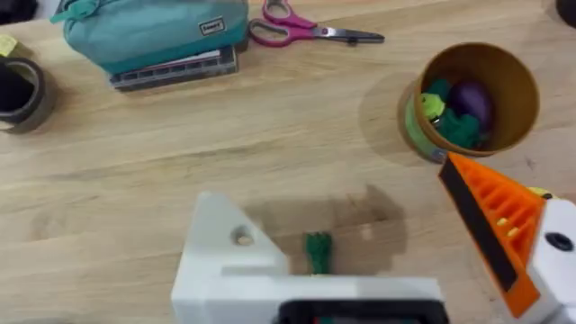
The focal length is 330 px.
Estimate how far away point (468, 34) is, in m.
0.55
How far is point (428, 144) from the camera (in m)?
0.42
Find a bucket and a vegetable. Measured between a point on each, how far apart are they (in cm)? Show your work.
Bucket: pixel (472, 100), depth ~ 45.7 cm
Vegetable: pixel (317, 252), depth ~ 43.9 cm
Difference in the image plane ~ 30.1 cm
Depth difference = 45.7 - 43.9 = 1.8 cm
Total distance = sqrt(difference in the image plane**2 + depth difference**2) = sqrt(30.1**2 + 1.8**2) = 30.2 cm
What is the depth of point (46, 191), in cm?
50.3
